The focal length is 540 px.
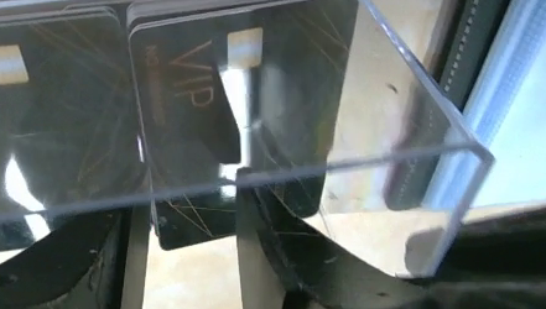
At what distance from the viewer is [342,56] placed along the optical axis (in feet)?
0.434

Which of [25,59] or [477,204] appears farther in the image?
[477,204]

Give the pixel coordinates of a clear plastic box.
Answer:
[412,126]

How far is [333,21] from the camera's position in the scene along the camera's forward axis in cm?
13.0

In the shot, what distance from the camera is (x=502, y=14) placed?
0.482 feet

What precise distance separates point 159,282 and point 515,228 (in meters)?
0.150

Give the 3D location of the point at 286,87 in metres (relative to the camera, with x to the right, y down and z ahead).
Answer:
(0.003, -0.017, 0.134)

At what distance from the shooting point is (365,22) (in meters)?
0.131

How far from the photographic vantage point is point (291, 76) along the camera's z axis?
0.133 m

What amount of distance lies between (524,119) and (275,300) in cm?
12.7

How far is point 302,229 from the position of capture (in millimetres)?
101

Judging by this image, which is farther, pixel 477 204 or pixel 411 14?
pixel 477 204

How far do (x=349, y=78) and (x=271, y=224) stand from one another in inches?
1.91

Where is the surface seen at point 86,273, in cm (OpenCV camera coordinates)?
(-2.7, 1.7, 7.5)

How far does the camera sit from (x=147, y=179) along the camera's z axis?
135 mm

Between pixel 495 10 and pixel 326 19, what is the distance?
0.047 m

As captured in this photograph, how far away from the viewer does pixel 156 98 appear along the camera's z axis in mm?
130

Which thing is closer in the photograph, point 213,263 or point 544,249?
point 544,249
